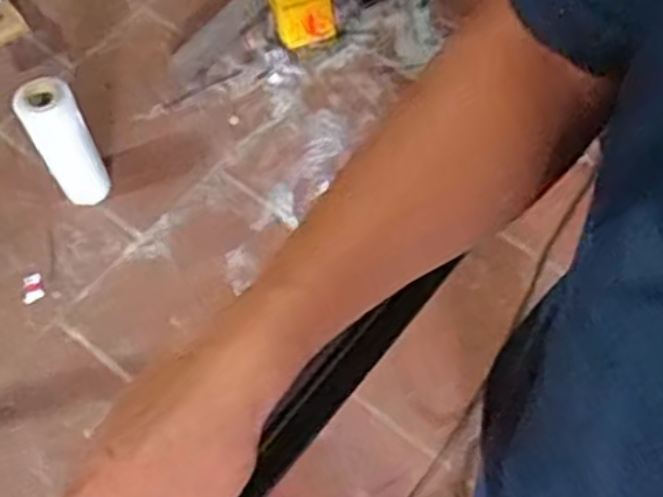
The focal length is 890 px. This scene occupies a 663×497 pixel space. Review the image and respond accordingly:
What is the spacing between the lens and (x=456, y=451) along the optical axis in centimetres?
137.4

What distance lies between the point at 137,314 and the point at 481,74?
3.884ft

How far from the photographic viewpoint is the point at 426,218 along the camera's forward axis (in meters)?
0.447

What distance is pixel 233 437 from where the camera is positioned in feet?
1.436

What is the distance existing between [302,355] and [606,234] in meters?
0.156

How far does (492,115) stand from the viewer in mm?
436

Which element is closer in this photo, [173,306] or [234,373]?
[234,373]

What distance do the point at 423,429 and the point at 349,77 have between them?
2.386 ft

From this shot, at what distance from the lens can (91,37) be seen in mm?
1825

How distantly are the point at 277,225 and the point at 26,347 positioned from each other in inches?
18.86

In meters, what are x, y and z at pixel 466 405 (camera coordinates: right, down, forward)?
(0.218, 0.254, 1.423)

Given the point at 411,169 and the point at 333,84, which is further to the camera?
the point at 333,84

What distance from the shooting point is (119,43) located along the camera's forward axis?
6.025 feet

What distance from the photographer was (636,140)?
14.65 inches

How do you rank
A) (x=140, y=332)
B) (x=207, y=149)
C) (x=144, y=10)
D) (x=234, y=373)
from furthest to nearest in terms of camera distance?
(x=144, y=10), (x=207, y=149), (x=140, y=332), (x=234, y=373)

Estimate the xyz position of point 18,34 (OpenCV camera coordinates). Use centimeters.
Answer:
(-60.4, -41.1, 177.6)

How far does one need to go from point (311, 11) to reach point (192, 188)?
420 millimetres

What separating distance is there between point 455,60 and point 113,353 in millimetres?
1165

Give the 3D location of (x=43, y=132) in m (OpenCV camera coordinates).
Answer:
(-0.474, -0.190, 1.499)

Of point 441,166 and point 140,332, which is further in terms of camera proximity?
point 140,332

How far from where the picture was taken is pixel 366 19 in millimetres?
1830

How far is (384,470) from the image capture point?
4.521ft

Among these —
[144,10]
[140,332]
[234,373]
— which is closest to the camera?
[234,373]
